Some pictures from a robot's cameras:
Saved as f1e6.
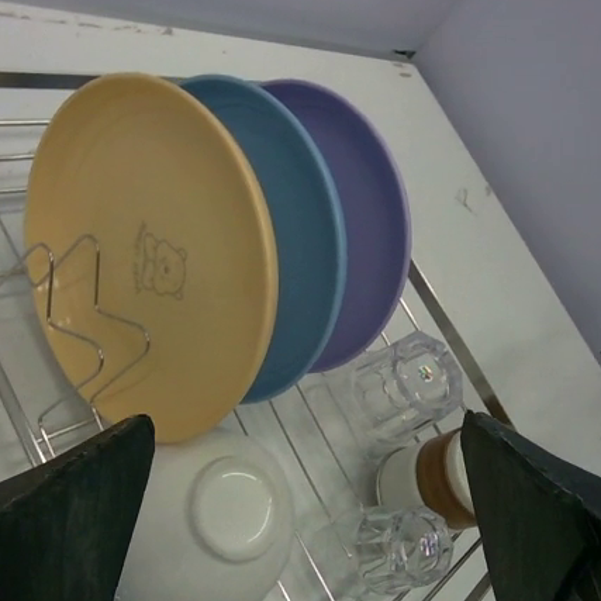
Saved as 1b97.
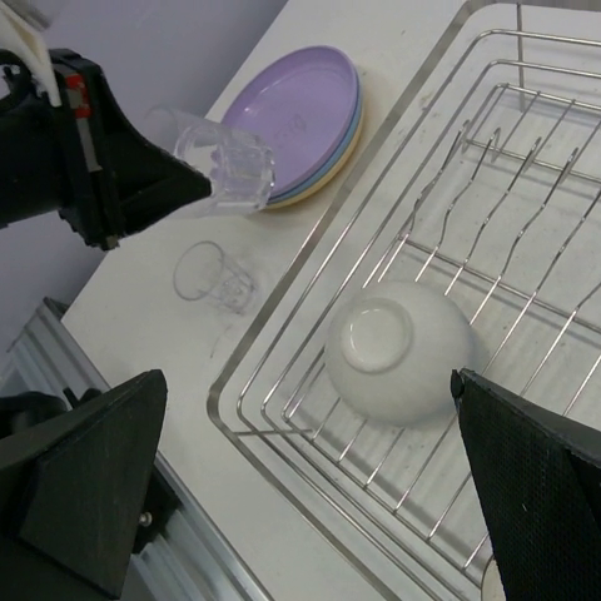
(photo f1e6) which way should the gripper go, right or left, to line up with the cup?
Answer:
Right.
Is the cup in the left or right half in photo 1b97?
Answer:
Left.
